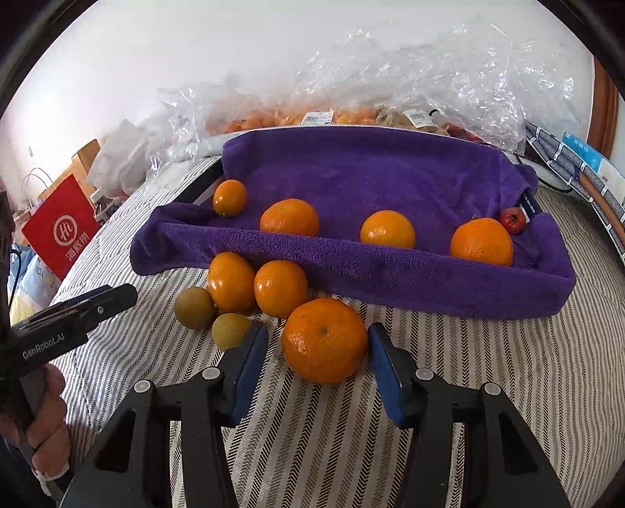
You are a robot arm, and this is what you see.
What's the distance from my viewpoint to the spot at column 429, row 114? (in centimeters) 27.9 centimeters.
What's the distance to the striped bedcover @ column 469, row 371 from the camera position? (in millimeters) 103 millimeters.
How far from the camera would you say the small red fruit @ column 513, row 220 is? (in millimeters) 144 millimeters.
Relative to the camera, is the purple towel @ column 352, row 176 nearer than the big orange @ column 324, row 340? No.
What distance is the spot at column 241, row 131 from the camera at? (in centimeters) 32.0 centimeters.
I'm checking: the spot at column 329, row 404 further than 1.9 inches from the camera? Yes.
